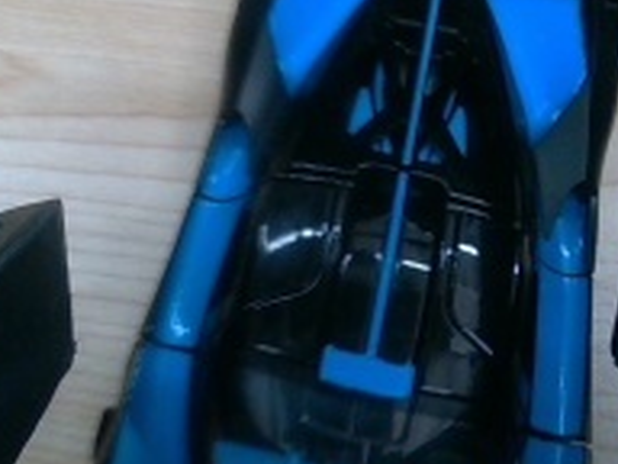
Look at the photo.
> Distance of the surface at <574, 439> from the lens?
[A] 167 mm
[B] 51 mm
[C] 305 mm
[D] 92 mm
[D]
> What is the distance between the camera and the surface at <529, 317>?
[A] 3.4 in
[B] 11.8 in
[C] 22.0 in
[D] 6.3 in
[A]
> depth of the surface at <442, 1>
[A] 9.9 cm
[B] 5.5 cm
[A]
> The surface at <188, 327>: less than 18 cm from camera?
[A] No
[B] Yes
[B]
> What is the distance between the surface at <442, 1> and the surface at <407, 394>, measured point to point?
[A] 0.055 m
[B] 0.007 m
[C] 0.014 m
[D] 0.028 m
[A]
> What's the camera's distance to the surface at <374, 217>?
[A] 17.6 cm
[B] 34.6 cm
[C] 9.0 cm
[C]
